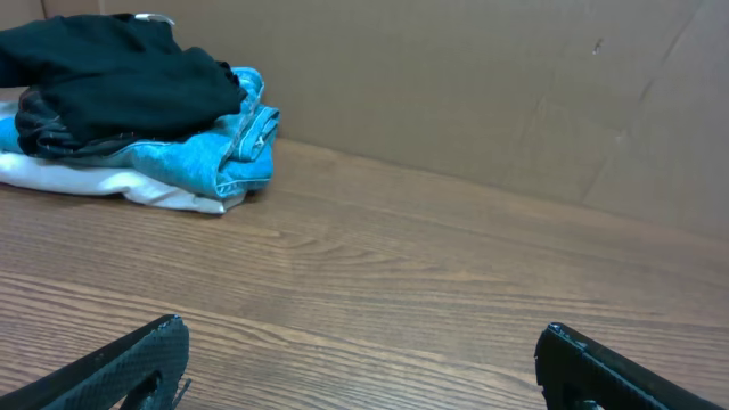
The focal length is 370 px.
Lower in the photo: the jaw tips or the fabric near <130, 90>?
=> In the photo, the jaw tips appear lower than the fabric near <130, 90>.
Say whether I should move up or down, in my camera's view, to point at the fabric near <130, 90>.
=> Shift up, then it points at the fabric near <130, 90>.
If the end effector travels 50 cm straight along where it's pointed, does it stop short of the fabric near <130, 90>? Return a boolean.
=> False
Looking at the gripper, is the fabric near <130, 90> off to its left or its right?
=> Pretty sure it's left.
